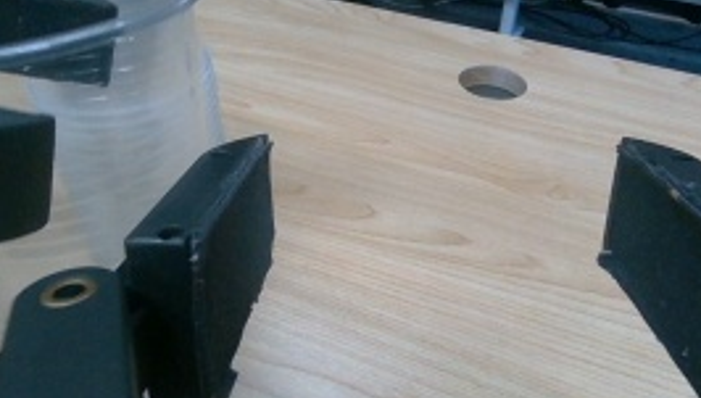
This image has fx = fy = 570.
Of the two, the spot at 641,133 and the held cup at 90,164, which is closest to the camera? The held cup at 90,164
Distance of the spot at 312,372 from camera < 60 centimeters? Yes
What is the true 3D distance from the held cup at 90,164 to the spot at 256,14? Approximately 30.7 centimeters
